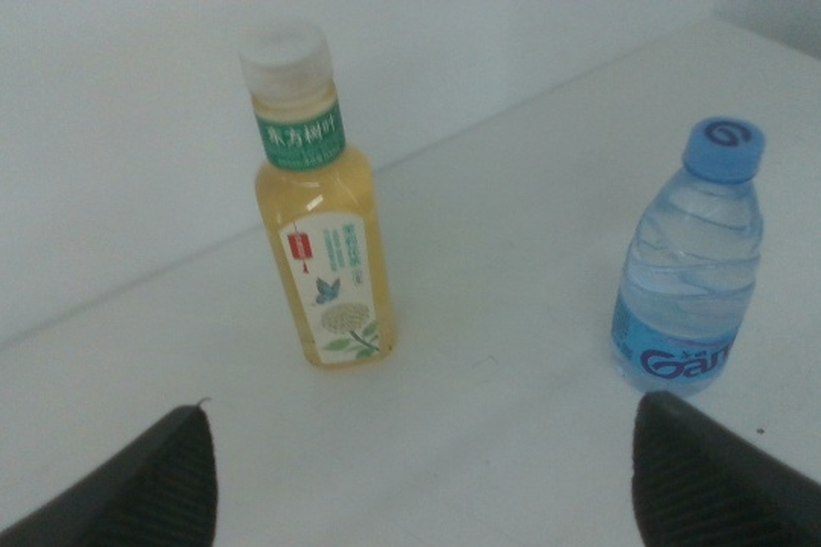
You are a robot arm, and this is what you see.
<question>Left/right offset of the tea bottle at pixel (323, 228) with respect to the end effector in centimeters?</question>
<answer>4.3 cm left</answer>
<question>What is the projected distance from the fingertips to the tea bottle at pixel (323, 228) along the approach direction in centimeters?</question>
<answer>22.8 cm</answer>
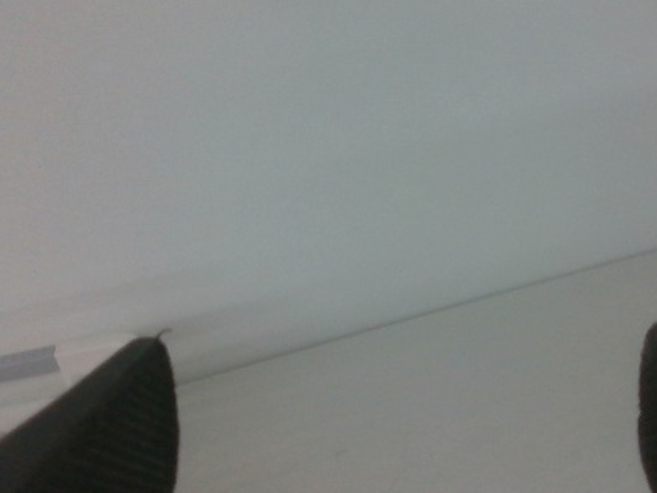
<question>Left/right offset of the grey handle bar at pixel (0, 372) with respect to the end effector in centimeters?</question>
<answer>24.4 cm left</answer>
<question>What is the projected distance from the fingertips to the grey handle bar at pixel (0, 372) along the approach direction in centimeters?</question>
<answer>30.9 cm</answer>
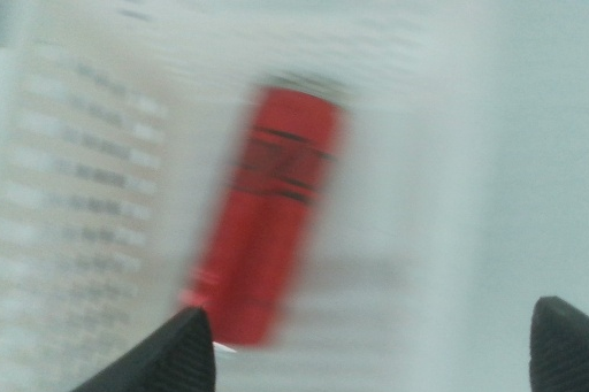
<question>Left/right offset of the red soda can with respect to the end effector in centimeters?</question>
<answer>4.8 cm left</answer>
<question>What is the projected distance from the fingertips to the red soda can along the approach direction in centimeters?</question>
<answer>15.1 cm</answer>
